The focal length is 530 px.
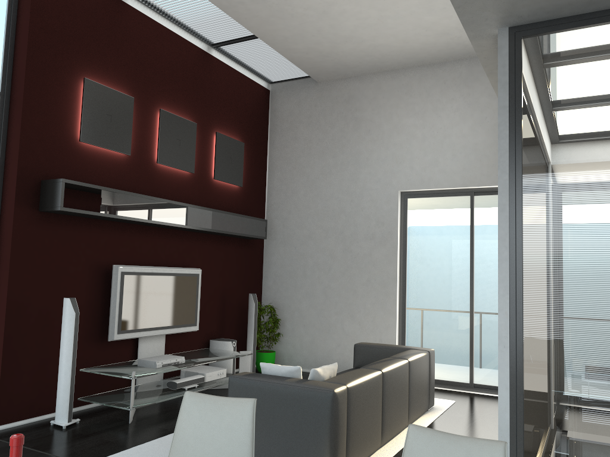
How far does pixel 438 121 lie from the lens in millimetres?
7390

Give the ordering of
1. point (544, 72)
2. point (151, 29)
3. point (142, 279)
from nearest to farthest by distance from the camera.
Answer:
point (544, 72)
point (142, 279)
point (151, 29)

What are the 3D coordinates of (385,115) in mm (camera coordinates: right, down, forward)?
(1179, -1662, 7776)

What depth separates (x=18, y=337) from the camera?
486 cm

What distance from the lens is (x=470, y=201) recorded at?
23.5 feet

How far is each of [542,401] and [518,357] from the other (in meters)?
0.21

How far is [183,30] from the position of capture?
6.91m

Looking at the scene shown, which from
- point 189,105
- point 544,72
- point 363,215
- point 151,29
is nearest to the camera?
point 544,72

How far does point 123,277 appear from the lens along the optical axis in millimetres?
5707

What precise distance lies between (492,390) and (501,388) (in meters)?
4.80

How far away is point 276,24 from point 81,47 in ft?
7.46

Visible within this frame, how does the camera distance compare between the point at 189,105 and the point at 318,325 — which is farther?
the point at 318,325

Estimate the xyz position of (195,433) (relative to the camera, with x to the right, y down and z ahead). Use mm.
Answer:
(-426, 796, 2050)

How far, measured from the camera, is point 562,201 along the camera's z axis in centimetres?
243

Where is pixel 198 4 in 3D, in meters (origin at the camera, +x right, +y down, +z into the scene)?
(-1.27, -2.67, 6.28)

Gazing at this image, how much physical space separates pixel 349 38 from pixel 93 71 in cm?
315

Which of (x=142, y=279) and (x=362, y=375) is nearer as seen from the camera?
(x=362, y=375)

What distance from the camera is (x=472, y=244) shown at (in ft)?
23.3

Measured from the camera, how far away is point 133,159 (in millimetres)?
6124

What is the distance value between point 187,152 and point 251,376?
12.2 feet

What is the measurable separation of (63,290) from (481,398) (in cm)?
498

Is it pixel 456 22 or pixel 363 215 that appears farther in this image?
pixel 363 215

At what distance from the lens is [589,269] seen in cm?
235
